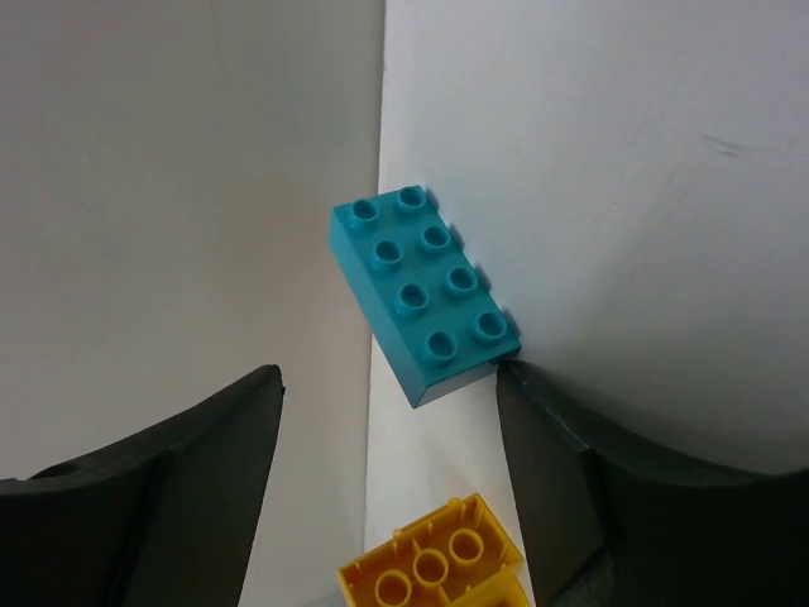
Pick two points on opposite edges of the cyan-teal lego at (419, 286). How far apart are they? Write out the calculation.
True span ≈ 3.4 cm
Edge pixels: (365, 314), (468, 262)
Apparent span = √((468 − 365)² + (314 − 262)²) = 115 px
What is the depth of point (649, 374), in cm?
10.2
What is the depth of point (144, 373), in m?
0.211
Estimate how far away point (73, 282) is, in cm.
16.6
